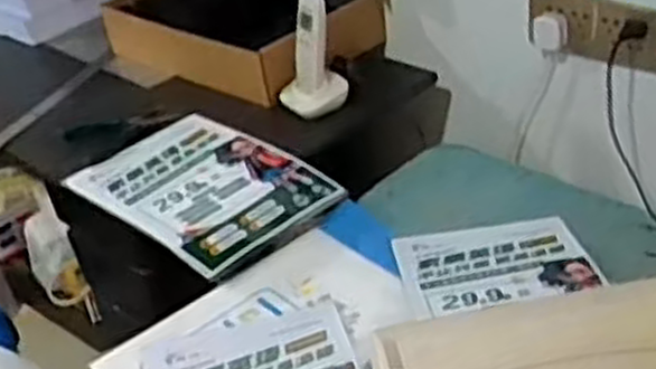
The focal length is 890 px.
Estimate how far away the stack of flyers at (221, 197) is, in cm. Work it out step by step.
Endpoints: (61, 183), (346, 195)
Actual size: about 35.9 cm
Size in pixels = sqrt((346 - 61)^2 + (195 - 183)^2) = 285 px
Depth = focal length * actual size / size in pixels = 890 * 35.9 / 285 = 112.1 cm
